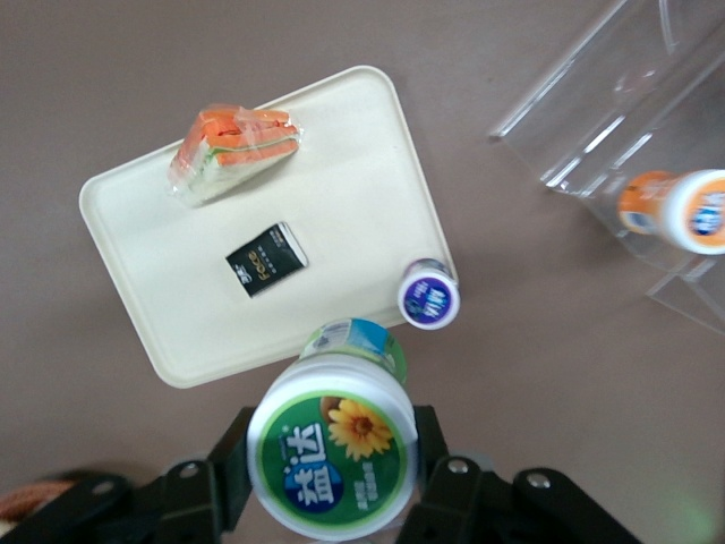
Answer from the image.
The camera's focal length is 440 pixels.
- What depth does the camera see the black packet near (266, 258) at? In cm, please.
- 46.2 cm.
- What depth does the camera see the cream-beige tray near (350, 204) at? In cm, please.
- 46.9 cm.
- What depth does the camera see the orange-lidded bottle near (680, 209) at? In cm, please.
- 27.6 cm.
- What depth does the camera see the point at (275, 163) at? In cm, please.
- 46.6 cm.
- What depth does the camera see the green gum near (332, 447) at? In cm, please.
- 13.0 cm.
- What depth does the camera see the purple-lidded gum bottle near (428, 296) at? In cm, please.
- 39.6 cm.
